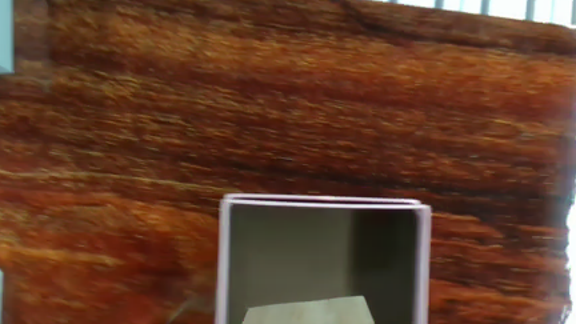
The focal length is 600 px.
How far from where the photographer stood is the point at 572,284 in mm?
501

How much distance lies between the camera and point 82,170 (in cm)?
50.5

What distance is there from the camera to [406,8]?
0.524m

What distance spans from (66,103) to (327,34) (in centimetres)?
22.5

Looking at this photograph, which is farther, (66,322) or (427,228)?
(66,322)

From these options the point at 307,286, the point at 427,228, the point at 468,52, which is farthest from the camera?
the point at 468,52

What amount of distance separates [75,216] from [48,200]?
0.025 m

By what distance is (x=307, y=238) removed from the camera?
1.613 ft

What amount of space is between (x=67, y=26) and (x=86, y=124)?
84 millimetres

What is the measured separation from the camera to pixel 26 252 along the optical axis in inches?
19.55

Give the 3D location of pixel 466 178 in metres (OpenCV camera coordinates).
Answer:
(0.152, 0.014, 0.509)

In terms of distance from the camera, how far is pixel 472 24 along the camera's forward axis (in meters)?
0.523

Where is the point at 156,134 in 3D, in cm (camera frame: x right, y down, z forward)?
(-10.9, -2.3, 50.9)

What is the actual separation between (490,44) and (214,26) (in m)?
0.237

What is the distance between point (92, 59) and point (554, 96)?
15.45 inches

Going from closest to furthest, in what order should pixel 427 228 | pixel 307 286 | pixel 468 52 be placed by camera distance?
pixel 427 228 < pixel 307 286 < pixel 468 52

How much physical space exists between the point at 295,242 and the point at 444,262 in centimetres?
12.8

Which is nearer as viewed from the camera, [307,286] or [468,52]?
[307,286]

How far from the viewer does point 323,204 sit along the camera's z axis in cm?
43.1

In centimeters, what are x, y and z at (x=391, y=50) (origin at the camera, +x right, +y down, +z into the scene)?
(8.9, -9.6, 52.0)

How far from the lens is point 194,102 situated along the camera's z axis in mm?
512

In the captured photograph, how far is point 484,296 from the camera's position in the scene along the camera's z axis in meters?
0.499

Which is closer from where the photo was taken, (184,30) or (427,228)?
(427,228)
